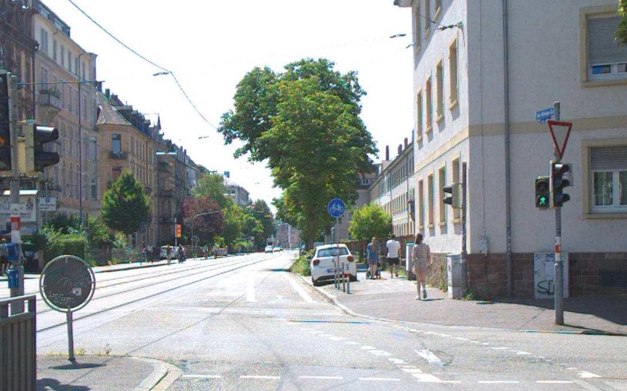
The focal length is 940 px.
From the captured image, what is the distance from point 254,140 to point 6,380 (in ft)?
178

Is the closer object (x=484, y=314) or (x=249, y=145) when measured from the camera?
(x=484, y=314)

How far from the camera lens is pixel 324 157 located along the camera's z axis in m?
51.6

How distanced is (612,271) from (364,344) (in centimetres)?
998

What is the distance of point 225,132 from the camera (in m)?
61.1

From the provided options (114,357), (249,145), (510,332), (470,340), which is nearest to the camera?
(114,357)

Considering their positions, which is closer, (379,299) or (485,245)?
(485,245)

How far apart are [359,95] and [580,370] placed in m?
53.1

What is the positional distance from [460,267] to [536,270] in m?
2.07

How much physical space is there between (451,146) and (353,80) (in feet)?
124

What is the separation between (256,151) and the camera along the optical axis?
2603 inches

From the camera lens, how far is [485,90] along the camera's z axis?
76.3ft

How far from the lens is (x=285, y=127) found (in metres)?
52.5

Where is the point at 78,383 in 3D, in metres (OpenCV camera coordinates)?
(-2.53, 1.93, 10.01)

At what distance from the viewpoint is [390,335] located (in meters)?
15.7

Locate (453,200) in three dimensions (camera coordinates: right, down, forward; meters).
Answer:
(3.51, 0.13, 23.39)

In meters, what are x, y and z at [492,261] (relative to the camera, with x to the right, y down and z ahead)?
(4.40, 1.56, 23.03)

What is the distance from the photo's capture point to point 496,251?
907 inches

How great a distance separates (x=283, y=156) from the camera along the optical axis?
52.1 metres

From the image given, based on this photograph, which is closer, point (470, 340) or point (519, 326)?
point (470, 340)

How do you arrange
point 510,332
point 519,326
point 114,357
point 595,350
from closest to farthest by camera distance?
point 114,357
point 595,350
point 510,332
point 519,326

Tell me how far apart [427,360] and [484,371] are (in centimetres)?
99

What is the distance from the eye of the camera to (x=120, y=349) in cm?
1337
